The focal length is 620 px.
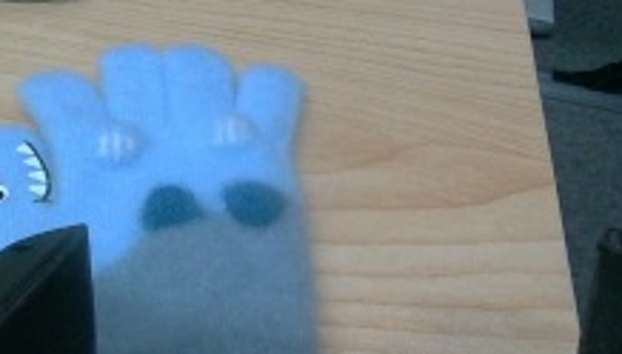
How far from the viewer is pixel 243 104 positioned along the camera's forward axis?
172mm

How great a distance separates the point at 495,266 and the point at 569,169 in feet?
3.48

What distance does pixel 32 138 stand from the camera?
154 mm

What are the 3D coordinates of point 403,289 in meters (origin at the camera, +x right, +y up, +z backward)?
(0.021, -0.026, -0.144)

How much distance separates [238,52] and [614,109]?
123.7 centimetres

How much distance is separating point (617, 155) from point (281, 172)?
1.16 meters

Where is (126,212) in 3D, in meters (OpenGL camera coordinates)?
(-0.041, -0.008, -0.136)

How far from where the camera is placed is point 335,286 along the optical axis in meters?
0.14

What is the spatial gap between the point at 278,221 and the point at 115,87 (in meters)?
0.07

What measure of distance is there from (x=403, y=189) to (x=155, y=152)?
65 mm

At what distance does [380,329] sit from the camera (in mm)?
136

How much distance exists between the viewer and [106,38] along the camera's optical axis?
20.0 centimetres

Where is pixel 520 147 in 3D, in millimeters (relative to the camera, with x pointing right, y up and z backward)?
(60, 8, -184)

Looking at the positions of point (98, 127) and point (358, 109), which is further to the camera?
point (358, 109)

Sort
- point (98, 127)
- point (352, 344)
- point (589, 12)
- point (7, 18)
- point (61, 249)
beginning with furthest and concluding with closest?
point (589, 12), point (7, 18), point (98, 127), point (352, 344), point (61, 249)

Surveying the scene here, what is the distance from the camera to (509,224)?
163mm

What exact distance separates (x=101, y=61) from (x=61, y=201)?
0.06 meters

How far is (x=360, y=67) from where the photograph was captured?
20.3cm

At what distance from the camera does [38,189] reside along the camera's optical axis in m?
0.14

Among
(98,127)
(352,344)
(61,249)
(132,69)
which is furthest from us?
(132,69)

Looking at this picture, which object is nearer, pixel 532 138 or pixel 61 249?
pixel 61 249

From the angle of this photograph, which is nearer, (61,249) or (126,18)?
(61,249)

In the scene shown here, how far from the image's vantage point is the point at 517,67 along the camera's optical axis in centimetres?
21.3
